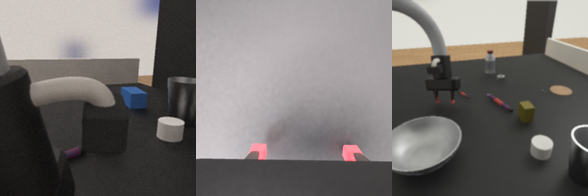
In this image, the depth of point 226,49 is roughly 0.14 meters.
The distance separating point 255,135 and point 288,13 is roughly 0.09 meters.
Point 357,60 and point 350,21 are 0.03 meters apart.
